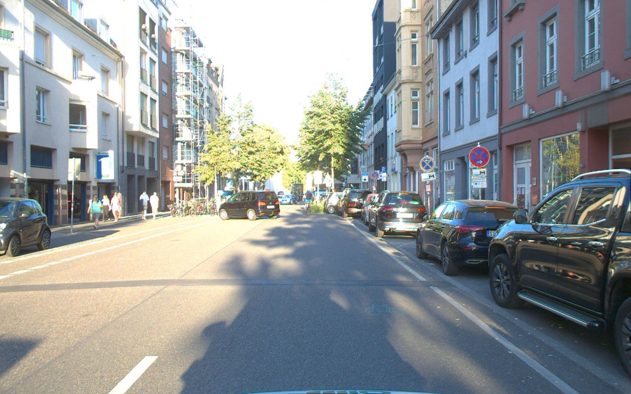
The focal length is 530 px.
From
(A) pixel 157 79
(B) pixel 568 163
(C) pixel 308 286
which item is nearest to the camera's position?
(C) pixel 308 286

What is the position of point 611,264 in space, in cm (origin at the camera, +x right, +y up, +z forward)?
(273, -64, 497)

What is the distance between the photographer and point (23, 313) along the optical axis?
6.95m

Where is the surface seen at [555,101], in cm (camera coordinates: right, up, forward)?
(672, 252, 1517)

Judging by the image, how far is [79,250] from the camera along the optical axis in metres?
16.2

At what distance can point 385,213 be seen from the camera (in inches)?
736

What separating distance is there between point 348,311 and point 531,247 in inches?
97.4

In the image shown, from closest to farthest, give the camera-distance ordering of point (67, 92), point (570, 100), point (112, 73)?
point (570, 100)
point (67, 92)
point (112, 73)

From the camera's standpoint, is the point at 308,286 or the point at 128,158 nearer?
the point at 308,286

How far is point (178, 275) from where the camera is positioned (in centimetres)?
991

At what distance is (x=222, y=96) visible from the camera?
77.8m

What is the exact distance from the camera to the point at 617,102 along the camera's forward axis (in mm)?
11788

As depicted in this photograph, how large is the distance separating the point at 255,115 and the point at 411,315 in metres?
48.9

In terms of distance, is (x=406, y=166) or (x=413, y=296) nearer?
(x=413, y=296)

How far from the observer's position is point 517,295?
7.25 metres

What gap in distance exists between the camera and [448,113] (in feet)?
91.3

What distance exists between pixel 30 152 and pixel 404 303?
2261 cm

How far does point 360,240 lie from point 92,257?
8225 millimetres

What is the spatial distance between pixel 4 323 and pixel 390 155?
42.6 meters

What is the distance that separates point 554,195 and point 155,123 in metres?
38.6

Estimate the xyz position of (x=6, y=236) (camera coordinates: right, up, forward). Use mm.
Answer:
(-8539, -1116, 14410)

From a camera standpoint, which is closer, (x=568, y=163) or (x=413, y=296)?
(x=413, y=296)

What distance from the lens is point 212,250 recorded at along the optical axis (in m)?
14.2
